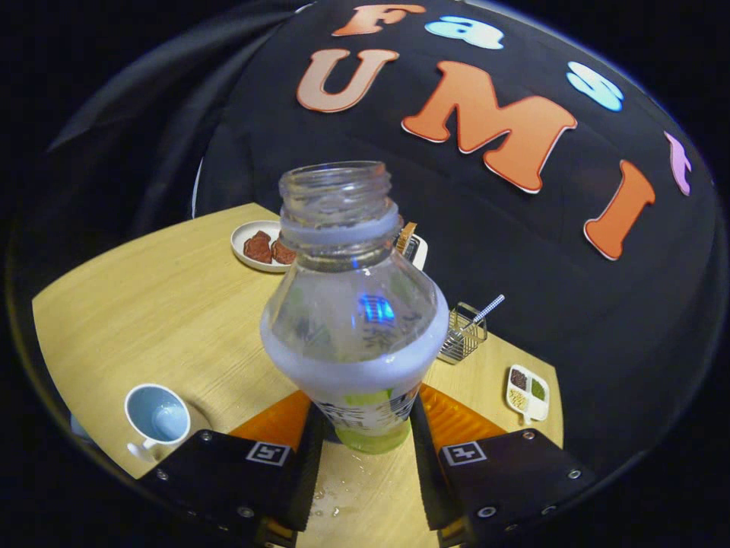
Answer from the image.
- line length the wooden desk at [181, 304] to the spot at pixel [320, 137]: 596 mm
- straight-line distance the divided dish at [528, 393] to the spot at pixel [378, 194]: 550 mm
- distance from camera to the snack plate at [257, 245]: 532 mm
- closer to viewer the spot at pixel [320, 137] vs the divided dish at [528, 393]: the divided dish at [528, 393]
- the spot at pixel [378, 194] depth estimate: 65 mm
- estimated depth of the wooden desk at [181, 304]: 352 mm
